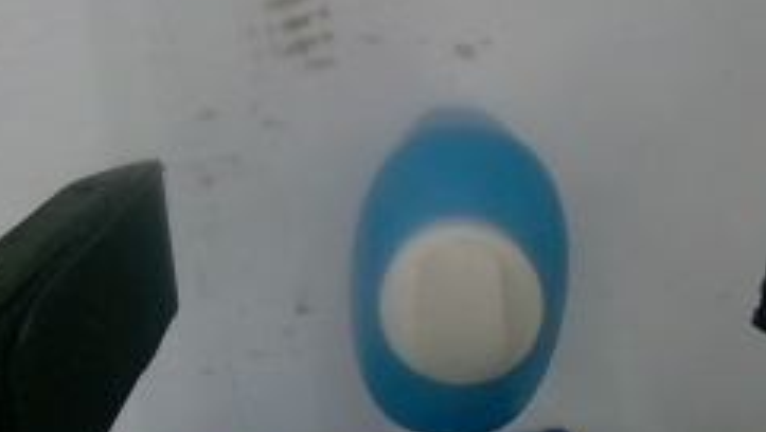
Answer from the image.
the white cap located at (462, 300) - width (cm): 3
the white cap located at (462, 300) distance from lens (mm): 133
